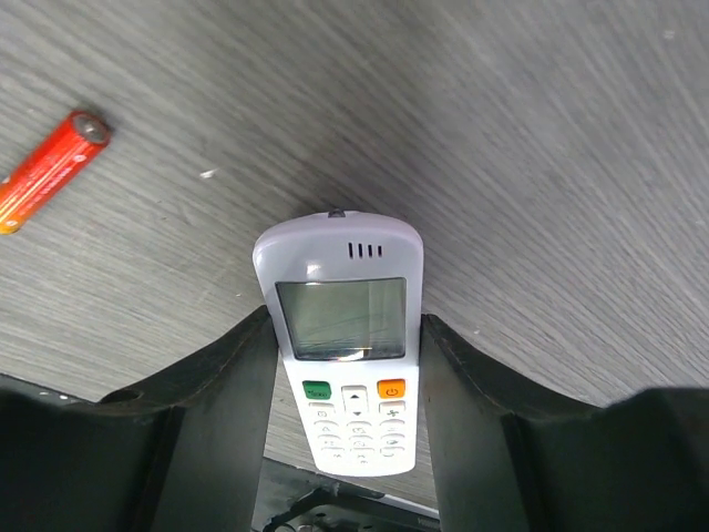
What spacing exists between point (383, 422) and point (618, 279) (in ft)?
0.333

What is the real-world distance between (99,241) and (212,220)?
0.117 feet

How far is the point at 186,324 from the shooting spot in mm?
157

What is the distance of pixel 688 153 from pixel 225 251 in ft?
0.465

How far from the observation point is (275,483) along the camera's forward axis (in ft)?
0.814

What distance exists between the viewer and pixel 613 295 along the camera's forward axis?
0.539ft

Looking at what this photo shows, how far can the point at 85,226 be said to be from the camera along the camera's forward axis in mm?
127

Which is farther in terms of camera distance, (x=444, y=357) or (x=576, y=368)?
(x=576, y=368)

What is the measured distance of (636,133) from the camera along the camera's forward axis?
0.120 metres

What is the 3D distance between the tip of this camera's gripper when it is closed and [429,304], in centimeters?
3.2

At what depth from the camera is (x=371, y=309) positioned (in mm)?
126

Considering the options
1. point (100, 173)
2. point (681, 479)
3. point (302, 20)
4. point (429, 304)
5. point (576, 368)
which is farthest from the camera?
point (576, 368)

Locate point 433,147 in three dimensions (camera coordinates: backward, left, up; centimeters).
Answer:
(-11.9, -2.1, 3.2)

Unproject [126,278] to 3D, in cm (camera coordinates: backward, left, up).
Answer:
(-14.1, 7.5, -0.4)

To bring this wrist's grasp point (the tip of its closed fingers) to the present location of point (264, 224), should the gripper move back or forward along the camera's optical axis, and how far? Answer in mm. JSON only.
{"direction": "back", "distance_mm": 18}

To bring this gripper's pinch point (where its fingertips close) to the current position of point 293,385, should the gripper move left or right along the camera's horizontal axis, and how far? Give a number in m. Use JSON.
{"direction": "left", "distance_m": 0.019}

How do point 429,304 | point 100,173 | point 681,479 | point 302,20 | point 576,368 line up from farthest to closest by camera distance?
point 576,368
point 429,304
point 100,173
point 302,20
point 681,479

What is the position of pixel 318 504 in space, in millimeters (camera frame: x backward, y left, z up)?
(-267, 23, -148)

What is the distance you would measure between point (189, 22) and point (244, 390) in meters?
0.082

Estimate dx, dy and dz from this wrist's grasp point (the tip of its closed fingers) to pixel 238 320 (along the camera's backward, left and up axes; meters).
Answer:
(-0.008, 0.040, -0.002)

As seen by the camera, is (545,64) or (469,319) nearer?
(545,64)

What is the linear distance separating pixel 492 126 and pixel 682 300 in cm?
11.8

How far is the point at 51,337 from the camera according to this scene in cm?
15.7

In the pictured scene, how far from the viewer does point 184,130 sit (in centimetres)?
11.0

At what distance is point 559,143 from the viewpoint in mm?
121

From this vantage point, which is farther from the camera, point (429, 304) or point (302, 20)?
point (429, 304)

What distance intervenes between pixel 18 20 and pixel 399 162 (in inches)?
3.62
